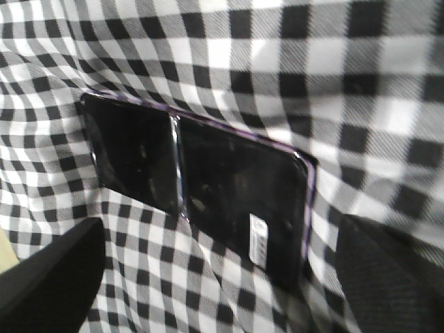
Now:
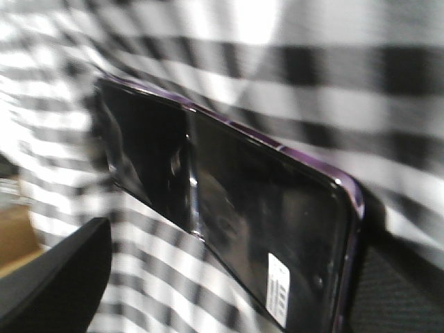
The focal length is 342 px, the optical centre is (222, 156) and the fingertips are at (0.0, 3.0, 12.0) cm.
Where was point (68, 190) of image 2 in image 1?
[34, 190]
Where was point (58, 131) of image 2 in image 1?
[23, 138]
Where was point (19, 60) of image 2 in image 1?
out of view
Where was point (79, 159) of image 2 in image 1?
[45, 162]
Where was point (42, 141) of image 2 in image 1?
[7, 147]
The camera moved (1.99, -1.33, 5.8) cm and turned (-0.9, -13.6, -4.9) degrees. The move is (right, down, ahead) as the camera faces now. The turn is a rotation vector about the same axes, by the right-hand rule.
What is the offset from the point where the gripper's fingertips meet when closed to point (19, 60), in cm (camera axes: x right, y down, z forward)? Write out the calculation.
Same point in image 1: out of view, so can't triangulate
Estimated depth ≈ 21.1 cm
Right of the camera = (x − centre x) × depth / focal length = (19 − 222) × 21.1 / 342 = -12.5 cm
Down from the camera = (y − centre y) × depth / focal length = (60 − 156) × 21.1 / 342 = -5.9 cm
From the fingertips = (right, down, depth) − fingertips = (-12.5, -5.9, 21.1) − (0.0, 3.0, 12.0) = (-12.5, -8.9, 9.1) cm
Is that point where the fingertips would close? no
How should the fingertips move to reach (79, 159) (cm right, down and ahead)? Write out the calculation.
Same point in image 1: (45, 162)
Lens distortion: small
Corrected for the turn = (45, 162) rotated by (0.9, 13.6, 4.9) degrees = (138, 146)
Disparity in x = 138 − 79 = 59 px
Pixels from centre = 138 − 222 = -84 px
Depth = (focal length × move right − pixels from centre × move ahead) / disparity = (342 × 1.99 − (-84) × 5.8) / 59 = (680.58 − (-487.2)) / 59 = 1167.78 / 59 = 19.8 cm
Right of the camera = (x − centre x) × depth / focal length = (79 − 222) × 19.8 / 342 = -8.3 cm
Down from the camera = (y − centre y) × depth / focal length = (159 − 156) × 19.8 / 342 = 0.2 cm
From the fingertips = (right, down, depth) − fingertips = (-8.3, 0.2, 19.8) − (0.0, 3.0, 12.0) = (-8.3, -2.8, 7.8) cm
Is that point where the fingertips would close? no
